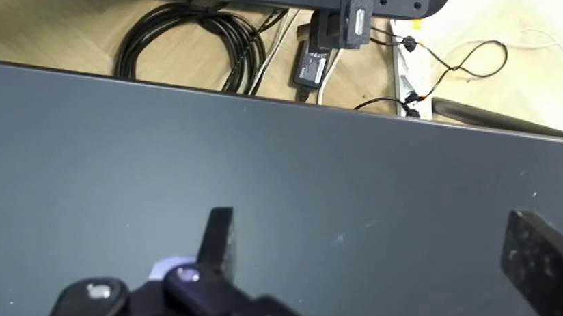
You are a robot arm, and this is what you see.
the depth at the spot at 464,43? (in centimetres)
around 124.7 cm
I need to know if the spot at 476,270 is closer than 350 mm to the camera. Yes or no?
no
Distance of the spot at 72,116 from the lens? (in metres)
around 0.416 m
